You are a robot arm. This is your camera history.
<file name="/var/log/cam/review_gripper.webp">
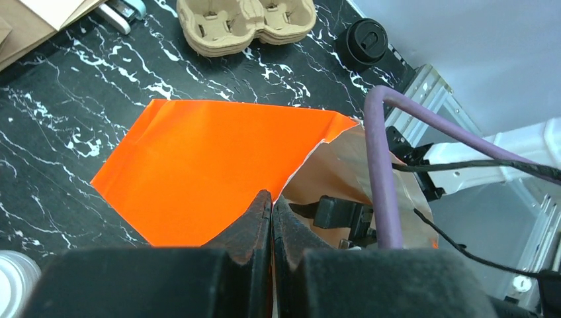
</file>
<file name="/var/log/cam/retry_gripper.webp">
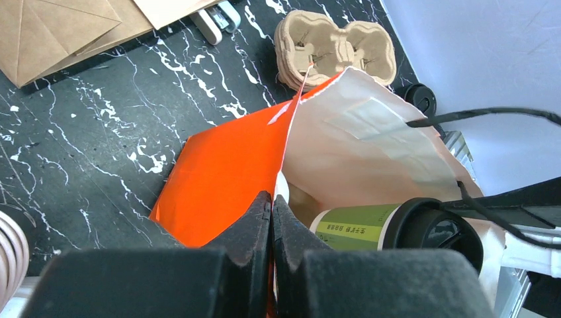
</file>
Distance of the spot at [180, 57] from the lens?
368 mm
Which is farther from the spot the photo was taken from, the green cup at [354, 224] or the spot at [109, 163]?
the spot at [109, 163]
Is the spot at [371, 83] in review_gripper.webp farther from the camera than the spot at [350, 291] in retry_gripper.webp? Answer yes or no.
yes
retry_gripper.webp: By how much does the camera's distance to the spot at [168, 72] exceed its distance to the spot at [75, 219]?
54 mm
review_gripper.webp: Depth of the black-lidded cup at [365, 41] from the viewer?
525 mm
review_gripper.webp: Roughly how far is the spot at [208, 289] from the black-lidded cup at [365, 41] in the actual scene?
574 mm
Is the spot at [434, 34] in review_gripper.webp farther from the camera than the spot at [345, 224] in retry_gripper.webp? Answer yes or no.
yes
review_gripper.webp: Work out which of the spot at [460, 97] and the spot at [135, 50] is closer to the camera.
the spot at [135, 50]
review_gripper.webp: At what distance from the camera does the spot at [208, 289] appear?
31 mm
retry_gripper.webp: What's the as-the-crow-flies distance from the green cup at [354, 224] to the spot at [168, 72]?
288 mm
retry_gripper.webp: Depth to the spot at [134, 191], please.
336 mm
